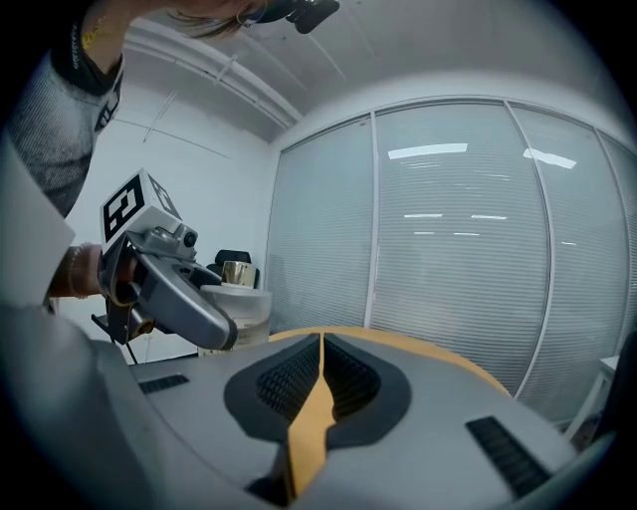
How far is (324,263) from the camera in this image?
1077 millimetres

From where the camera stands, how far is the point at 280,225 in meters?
1.36

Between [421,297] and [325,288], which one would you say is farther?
[325,288]

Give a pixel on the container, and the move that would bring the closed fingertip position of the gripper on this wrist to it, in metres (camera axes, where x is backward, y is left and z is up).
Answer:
(239,298), offset (0.006, 0.053, 0.023)

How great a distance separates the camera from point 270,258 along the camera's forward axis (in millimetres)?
1413

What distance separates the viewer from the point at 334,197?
105.7 cm

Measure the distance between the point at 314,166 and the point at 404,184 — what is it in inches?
30.13

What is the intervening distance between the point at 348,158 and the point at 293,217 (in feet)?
2.15

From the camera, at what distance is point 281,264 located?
52.14 inches

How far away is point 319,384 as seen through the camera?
0.37m

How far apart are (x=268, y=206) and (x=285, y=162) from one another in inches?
19.44

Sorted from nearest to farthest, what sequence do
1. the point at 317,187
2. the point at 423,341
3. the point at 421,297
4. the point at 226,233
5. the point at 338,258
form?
the point at 423,341 → the point at 421,297 → the point at 338,258 → the point at 317,187 → the point at 226,233

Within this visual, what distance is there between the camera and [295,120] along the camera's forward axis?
134.4cm

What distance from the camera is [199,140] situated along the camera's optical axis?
1.01m

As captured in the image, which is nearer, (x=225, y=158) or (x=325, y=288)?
(x=325, y=288)

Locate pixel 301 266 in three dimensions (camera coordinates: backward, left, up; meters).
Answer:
(-1.196, 0.161, -0.078)

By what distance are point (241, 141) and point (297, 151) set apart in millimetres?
717

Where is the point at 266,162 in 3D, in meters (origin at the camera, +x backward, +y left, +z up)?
(-1.565, 0.652, 1.116)
